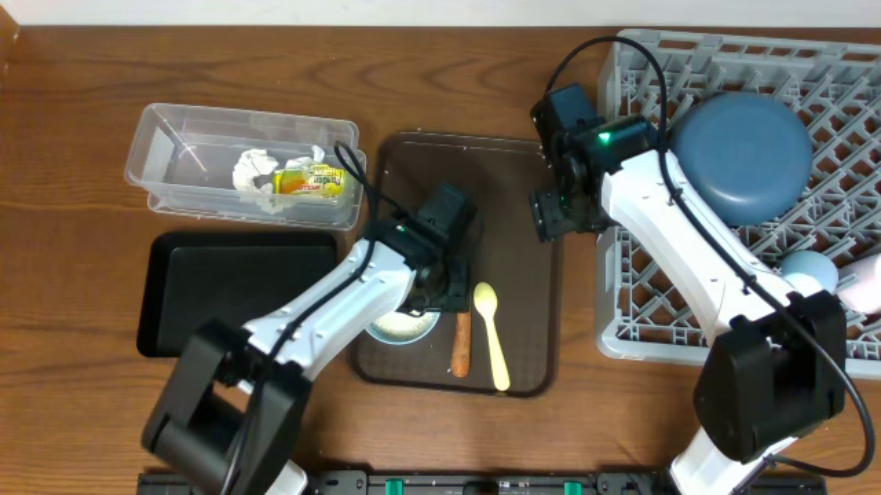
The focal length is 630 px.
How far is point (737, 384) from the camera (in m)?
0.437
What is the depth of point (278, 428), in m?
0.428
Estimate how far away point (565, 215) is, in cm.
74.4
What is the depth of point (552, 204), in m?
0.753
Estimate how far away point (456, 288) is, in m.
0.777
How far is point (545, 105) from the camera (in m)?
0.666
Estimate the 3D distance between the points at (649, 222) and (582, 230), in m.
0.222
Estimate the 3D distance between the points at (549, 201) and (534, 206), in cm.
2.7
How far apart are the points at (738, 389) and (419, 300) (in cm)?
38.4
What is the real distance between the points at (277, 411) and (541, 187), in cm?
44.4
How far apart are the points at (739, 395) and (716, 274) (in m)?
0.091
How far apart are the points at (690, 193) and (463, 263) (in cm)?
32.1
